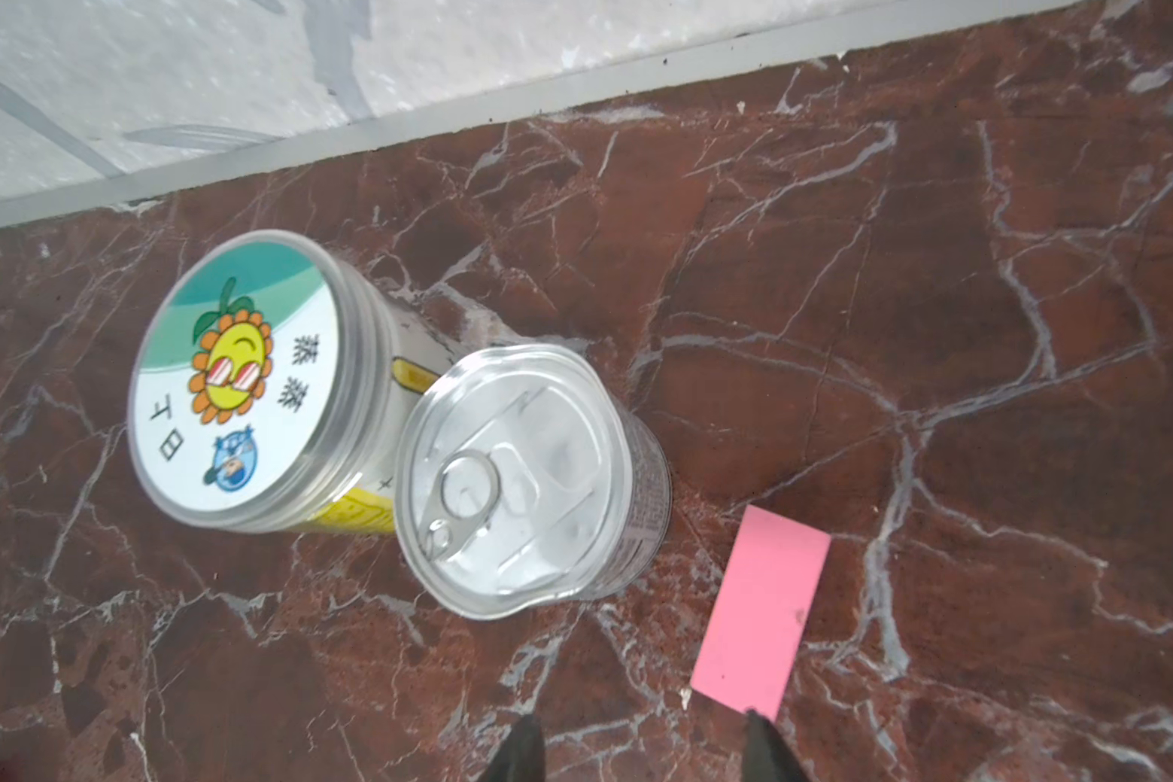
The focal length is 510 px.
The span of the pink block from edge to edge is 2.9 cm.
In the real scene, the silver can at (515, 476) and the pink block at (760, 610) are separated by 8.9 cm, point to point.
